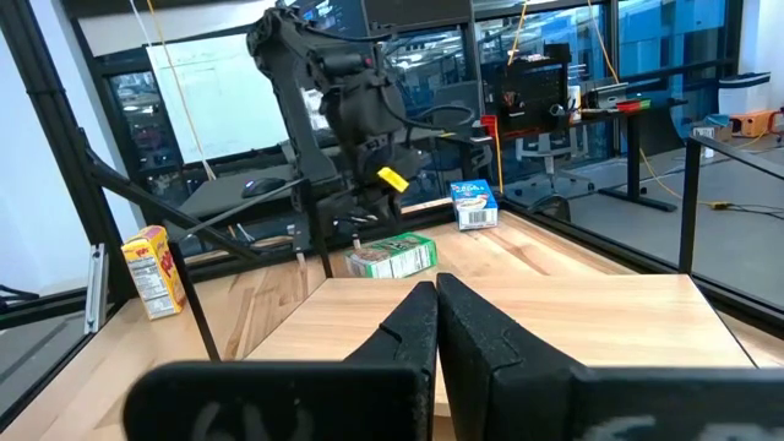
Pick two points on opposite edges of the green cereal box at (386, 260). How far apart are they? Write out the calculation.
Real span: about 13.4 cm
Opposite edges: (349, 271), (434, 246)
Apparent span = sqrt((434 - 349)^2 + (271 - 246)^2) = 89 px
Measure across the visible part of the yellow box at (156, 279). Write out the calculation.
Real span: about 13.0 cm
Opposite edges: (141, 231), (167, 315)
Apparent span = sqrt((167 - 141)^2 + (315 - 231)^2) = 88 px
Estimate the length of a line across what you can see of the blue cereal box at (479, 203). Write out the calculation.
Real span: about 7.2 cm
Opposite edges: (455, 207), (495, 202)
Apparent span = sqrt((495 - 455)^2 + (207 - 202)^2) = 40 px
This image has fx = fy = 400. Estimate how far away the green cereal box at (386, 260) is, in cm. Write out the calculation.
Distance = focal length * real span / apparent span = 400 * 13.4 / 89 = 60.2 cm
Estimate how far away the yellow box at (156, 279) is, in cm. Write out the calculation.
Distance = focal length * real span / apparent span = 400 * 13.0 / 88 = 59.1 cm
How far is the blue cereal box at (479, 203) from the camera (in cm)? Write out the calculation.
Distance = focal length * real span / apparent span = 400 * 7.2 / 40 = 72.0 cm
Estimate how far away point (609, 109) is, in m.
2.624
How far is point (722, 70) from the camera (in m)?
4.336
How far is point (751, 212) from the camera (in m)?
2.667
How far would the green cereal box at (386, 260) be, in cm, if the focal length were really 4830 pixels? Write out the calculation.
Distance = focal length * real span / apparent span = 4830 * 13.4 / 89 = 727.2 cm
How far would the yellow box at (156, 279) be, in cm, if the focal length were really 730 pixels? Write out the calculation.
Distance = focal length * real span / apparent span = 730 * 13.0 / 88 = 107.8 cm
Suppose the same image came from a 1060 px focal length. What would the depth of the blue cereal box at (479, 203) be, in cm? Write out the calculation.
Distance = focal length * real span / apparent span = 1060 * 7.2 / 40 = 190.8 cm
